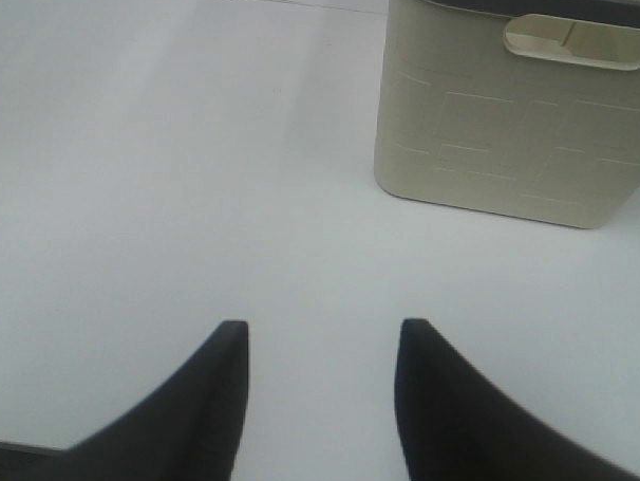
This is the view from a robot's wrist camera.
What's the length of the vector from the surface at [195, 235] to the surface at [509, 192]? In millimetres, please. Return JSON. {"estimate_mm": 269}
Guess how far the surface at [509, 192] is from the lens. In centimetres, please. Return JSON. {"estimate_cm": 44.8}
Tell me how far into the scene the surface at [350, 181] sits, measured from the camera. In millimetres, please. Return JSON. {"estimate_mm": 498}
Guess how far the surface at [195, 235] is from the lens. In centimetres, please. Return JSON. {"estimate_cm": 45.2}
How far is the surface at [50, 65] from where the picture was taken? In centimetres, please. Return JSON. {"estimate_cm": 58.7}
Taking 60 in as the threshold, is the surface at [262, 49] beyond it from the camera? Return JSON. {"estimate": false}
